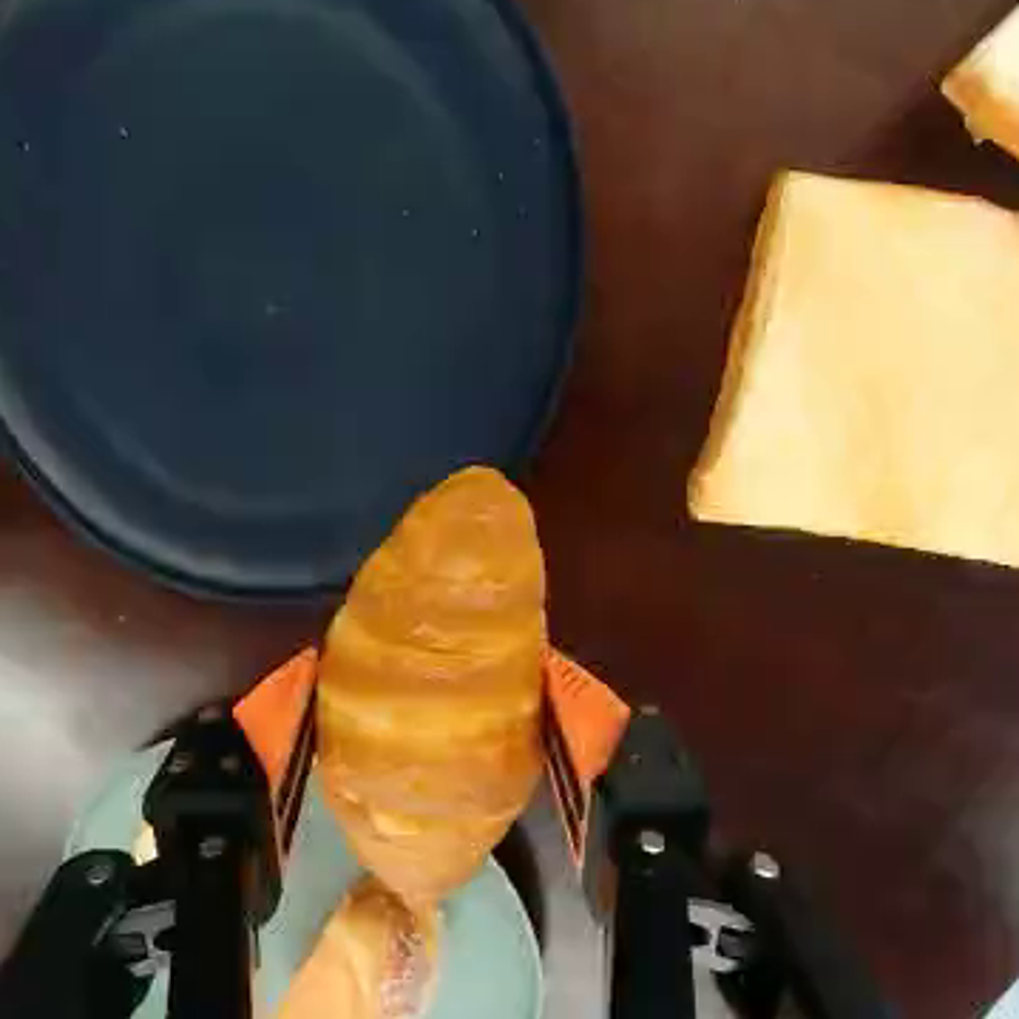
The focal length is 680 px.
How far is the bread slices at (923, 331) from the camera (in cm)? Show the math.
True size ≈ 10.8 cm
Edge pixels: (885, 543), (949, 194)
Size in pixels = sqrt((949 - 885)^2 + (543 - 194)^2) = 355 px
Depth = focal length * true size / size in pixels = 680 * 10.8 / 355 = 20.7 cm
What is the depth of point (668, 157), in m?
0.23
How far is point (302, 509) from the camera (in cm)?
28.2
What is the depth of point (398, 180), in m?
0.24
